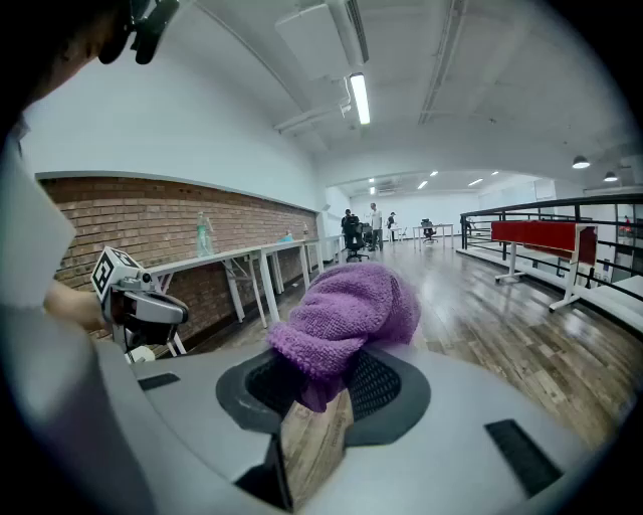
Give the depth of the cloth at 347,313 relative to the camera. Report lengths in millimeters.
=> approximately 73 mm
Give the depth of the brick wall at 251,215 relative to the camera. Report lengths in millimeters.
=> approximately 1851 mm
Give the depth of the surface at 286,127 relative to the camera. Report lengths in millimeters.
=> approximately 2121 mm
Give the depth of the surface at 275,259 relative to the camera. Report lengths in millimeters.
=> approximately 2105 mm
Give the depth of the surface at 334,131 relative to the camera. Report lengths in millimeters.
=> approximately 2942 mm
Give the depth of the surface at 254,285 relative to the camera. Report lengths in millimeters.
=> approximately 1228 mm
